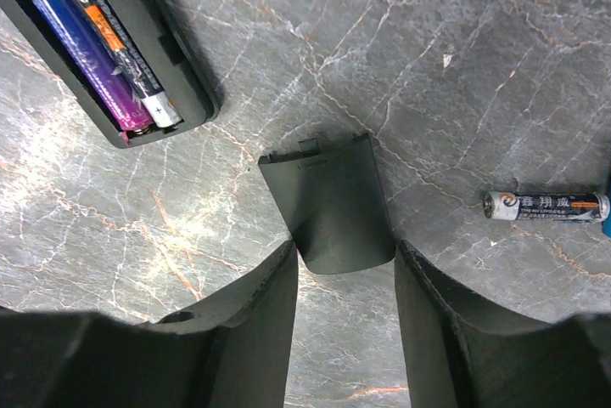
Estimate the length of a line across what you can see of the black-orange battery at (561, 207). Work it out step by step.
Actual size ~ 4.3 cm
Edge pixels: (483, 206), (608, 209)
Size in pixels = sqrt((608 - 483)**2 + (209 - 206)**2) = 125 px
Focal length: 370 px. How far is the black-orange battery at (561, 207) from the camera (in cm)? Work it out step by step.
Distance = focal length * actual size / size in pixels = 370 * 4.3 / 125 = 12.7 cm
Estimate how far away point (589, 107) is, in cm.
11.4
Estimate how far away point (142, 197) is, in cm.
13.7
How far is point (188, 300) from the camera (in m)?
0.174
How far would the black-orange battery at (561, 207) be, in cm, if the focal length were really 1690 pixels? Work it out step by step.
Distance = focal length * actual size / size in pixels = 1690 * 4.3 / 125 = 58.1 cm
